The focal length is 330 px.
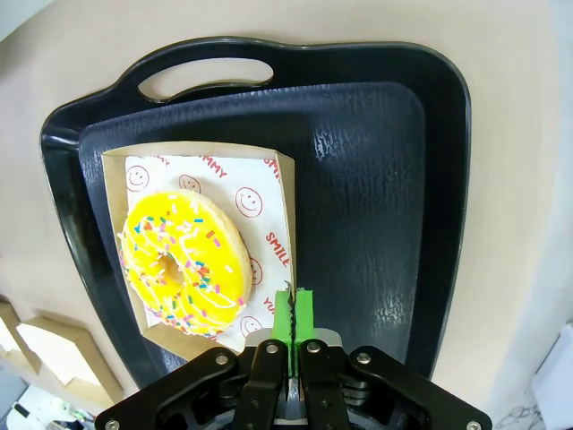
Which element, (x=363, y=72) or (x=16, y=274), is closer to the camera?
(x=363, y=72)

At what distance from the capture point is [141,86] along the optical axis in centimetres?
17.4

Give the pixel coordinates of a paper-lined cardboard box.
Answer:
(269, 179)

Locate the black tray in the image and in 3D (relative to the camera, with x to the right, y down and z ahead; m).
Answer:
(376,179), at (0.051, -0.026, 0.189)

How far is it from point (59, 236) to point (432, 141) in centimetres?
31.3

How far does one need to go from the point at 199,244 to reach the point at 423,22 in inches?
6.72

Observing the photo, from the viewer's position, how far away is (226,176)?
0.491ft

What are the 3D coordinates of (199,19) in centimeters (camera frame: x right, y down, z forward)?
(-5.5, -12.2, 16.4)

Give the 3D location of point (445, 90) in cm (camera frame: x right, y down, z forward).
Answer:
(8.1, -6.9, 14.8)

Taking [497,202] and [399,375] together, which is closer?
[399,375]

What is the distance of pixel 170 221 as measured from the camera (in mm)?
153

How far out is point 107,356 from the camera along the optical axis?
0.316 meters

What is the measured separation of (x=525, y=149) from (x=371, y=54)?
0.390ft

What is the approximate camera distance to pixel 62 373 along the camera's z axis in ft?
1.194

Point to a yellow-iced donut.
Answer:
(184, 263)

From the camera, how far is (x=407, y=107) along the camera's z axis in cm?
17.0

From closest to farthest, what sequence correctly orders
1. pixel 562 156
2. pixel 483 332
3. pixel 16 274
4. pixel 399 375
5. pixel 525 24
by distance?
1. pixel 399 375
2. pixel 525 24
3. pixel 562 156
4. pixel 483 332
5. pixel 16 274

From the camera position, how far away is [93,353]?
31.8 centimetres

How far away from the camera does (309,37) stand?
0.162m

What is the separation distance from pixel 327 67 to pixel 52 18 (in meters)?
0.220
